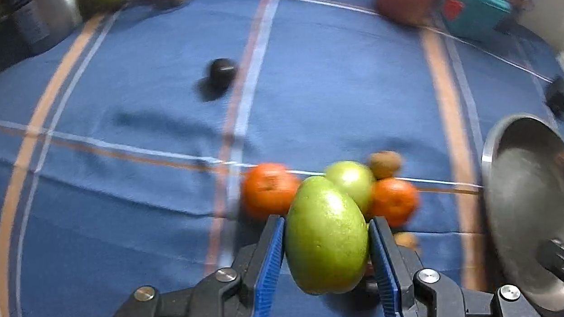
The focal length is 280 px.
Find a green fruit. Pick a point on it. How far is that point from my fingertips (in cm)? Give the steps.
Where the fingertips would meet: pixel (322, 221), depth ~ 13.1 cm
Green fruit: pixel (327, 231), depth ~ 9.8 cm
Forward = object depth - fingertip depth = 9.8 - 13.1 = -3.3 cm
Right of the fingertips ~ 0.2 cm
Down from the fingertips ~ -0.5 cm
Total distance = sqrt(forward**2 + right**2 + down**2) = sqrt((-3.3)**2 + 0.2**2 + (-0.5)**2) = 3.3 cm
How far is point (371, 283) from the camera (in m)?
0.17
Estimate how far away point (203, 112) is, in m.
0.22
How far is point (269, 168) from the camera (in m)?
0.18
